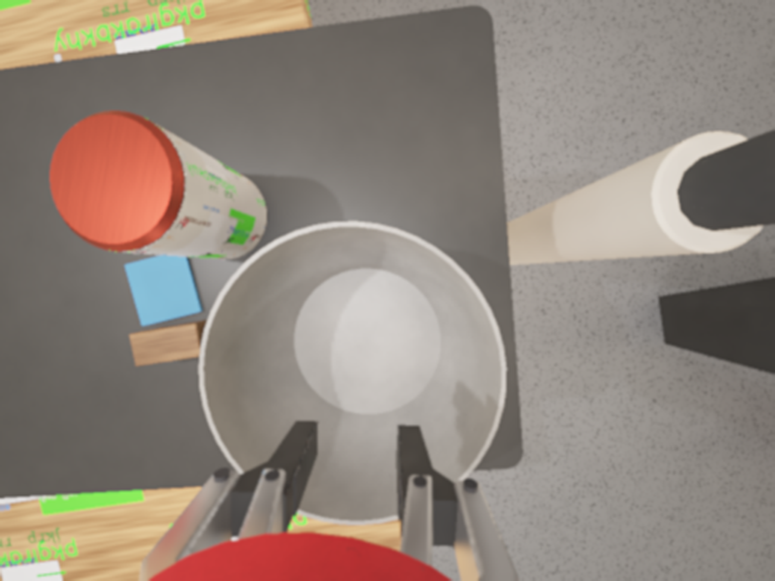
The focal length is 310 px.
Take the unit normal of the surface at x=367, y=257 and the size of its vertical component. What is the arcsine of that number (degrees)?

28

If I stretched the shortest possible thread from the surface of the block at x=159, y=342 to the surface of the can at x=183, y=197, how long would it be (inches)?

2.1

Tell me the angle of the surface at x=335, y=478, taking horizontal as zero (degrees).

84

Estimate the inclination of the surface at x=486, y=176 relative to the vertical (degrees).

90

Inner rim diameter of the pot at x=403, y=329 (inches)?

6.8

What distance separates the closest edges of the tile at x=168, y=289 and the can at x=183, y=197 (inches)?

0.4

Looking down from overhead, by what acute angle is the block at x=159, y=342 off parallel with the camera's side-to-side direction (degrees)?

9

